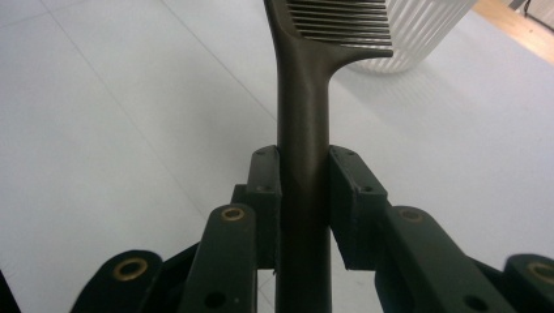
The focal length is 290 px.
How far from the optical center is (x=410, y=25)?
0.722 ft

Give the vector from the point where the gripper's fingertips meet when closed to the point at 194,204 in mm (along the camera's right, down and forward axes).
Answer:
(-66, 27, 85)

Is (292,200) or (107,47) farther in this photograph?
(107,47)

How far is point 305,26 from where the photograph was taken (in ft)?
0.296

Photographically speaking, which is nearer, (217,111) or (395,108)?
(217,111)

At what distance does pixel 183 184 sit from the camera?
7.99 inches

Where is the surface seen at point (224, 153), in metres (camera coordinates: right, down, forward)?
(-0.040, -0.002, 0.218)

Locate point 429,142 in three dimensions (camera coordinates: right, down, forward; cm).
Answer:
(13.3, -1.2, 24.7)

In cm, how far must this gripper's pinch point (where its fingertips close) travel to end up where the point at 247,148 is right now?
11.5

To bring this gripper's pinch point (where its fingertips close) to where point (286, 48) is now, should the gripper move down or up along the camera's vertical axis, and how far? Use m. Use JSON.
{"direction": "up", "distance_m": 0.040}

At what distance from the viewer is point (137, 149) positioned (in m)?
0.210

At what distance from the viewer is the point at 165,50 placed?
25.6cm

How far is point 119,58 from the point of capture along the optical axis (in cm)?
24.6

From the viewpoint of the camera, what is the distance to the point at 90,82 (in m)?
0.231

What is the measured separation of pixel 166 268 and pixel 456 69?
0.332m

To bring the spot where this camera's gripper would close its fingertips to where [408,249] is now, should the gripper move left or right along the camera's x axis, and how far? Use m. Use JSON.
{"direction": "right", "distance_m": 0.018}

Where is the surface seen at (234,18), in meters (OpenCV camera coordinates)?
(-0.042, -0.139, 0.286)

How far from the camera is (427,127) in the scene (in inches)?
10.01

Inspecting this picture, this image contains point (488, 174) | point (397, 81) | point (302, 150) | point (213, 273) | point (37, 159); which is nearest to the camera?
point (213, 273)

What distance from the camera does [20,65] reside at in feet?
0.751

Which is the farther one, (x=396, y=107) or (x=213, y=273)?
(x=396, y=107)

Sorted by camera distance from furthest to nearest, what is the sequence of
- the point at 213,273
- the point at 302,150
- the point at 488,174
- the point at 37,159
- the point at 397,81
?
the point at 397,81
the point at 488,174
the point at 37,159
the point at 302,150
the point at 213,273

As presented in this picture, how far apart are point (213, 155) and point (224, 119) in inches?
1.34

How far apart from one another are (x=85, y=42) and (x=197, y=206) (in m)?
0.184

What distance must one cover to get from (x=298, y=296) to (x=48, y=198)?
0.621 ft

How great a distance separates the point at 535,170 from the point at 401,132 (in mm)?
122

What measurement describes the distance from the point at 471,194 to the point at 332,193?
20.1cm
